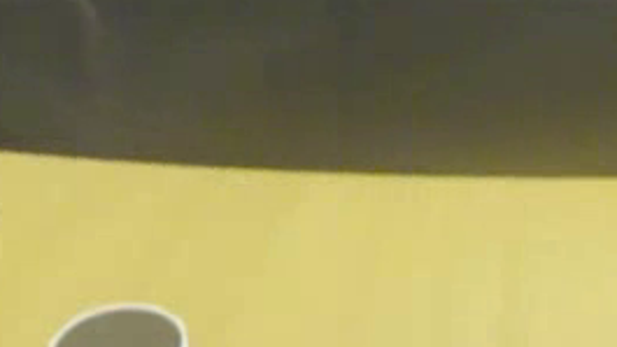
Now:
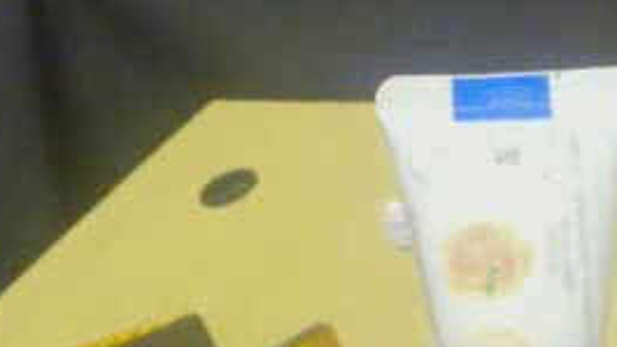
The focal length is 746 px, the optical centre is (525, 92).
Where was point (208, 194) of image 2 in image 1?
out of view
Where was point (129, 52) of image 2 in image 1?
out of view
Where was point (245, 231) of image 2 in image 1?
out of view
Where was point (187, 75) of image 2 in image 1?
out of view
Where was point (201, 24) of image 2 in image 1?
out of view
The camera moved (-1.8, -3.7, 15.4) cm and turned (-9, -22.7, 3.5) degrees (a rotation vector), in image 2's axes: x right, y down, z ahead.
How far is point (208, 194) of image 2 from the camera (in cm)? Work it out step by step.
Match in image 1: out of view, so can't triangulate
Depth ~ 58.2 cm
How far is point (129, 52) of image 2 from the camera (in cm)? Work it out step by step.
Match in image 1: out of view, so can't triangulate
Depth ~ 87.6 cm
